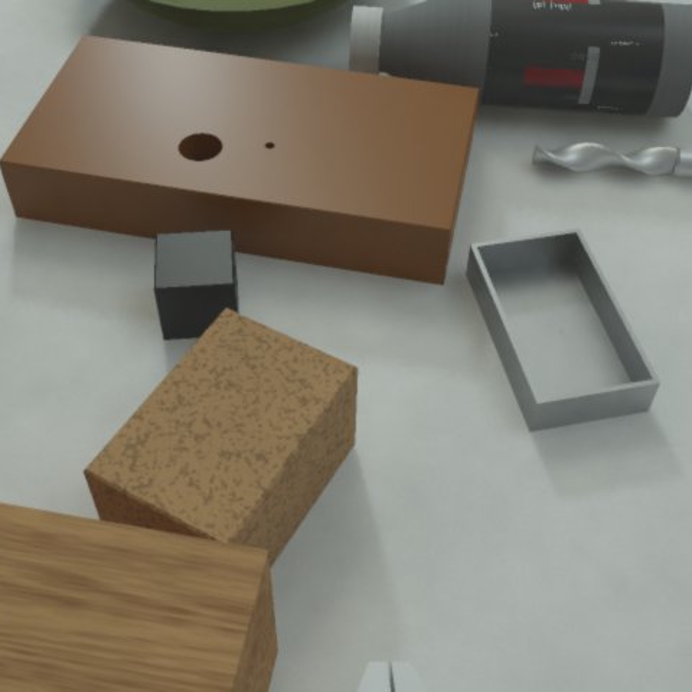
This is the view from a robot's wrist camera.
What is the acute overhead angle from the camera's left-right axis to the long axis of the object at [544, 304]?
roughly 78 degrees
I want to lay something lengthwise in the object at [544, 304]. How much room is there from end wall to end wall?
roughly 73mm
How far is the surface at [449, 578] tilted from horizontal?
roughly 0 degrees
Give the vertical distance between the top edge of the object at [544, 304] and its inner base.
roughly 15mm
